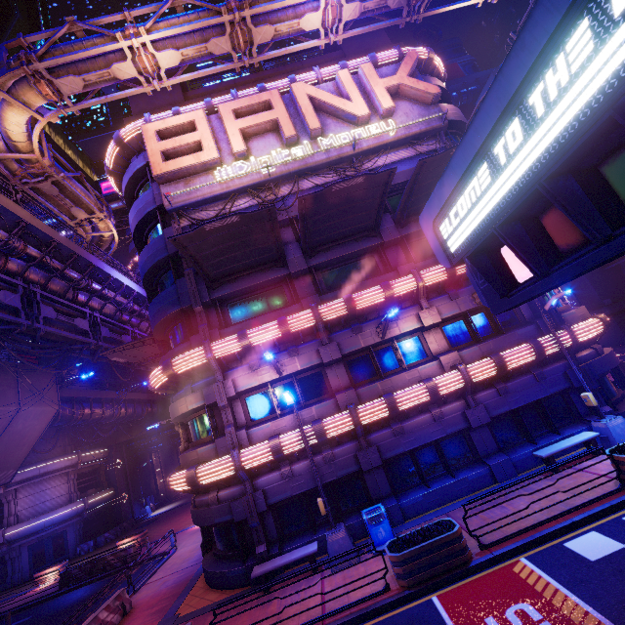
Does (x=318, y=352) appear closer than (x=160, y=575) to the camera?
Yes

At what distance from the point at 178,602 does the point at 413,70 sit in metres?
28.2

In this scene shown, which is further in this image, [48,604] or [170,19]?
[48,604]

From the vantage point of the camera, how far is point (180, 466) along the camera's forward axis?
16.2m

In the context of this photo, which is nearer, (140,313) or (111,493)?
(140,313)

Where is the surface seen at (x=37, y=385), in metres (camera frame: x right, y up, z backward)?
(-17.14, -4.54, -19.48)

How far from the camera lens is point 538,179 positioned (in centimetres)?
247

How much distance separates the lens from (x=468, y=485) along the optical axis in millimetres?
12758

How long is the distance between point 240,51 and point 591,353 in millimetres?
23176

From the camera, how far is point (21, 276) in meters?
16.9

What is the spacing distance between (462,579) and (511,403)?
769 cm

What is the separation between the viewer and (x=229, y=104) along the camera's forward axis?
53.8 feet

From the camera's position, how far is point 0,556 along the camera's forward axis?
2753 cm

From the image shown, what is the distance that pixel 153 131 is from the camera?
16.0 metres

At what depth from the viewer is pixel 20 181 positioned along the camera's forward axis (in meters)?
19.2

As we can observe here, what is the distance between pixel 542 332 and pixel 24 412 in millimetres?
28110

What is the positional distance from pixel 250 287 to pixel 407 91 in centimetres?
1357

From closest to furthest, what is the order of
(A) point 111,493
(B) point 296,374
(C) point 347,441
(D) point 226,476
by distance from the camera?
1. (D) point 226,476
2. (C) point 347,441
3. (B) point 296,374
4. (A) point 111,493

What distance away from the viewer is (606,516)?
28.8 feet

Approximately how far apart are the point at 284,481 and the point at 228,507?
2458 millimetres

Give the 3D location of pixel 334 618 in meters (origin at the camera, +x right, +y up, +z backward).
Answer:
(0.59, -8.25, -8.42)

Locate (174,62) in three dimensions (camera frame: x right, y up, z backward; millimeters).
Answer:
(-7123, 12862, -16109)

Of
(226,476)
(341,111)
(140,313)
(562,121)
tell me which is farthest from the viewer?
(140,313)
